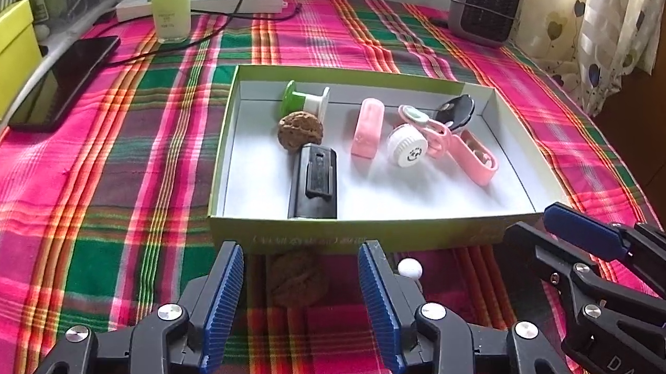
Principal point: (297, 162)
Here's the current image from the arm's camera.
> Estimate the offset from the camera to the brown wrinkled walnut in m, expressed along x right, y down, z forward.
(-0.001, 0.052, 0.147)
